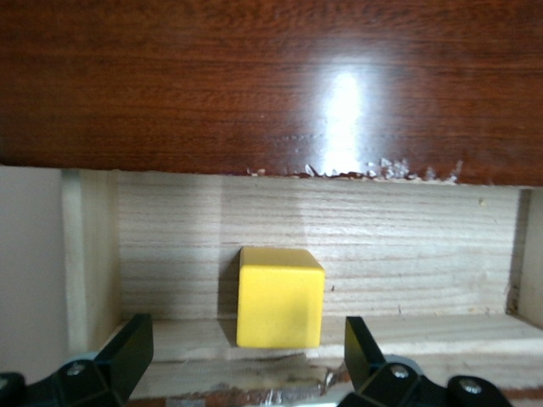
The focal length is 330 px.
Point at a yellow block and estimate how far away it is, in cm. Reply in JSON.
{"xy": [282, 280], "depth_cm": 18.5}
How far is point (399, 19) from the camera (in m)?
0.14
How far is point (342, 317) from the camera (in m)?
0.23
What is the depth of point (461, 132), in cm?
14.6
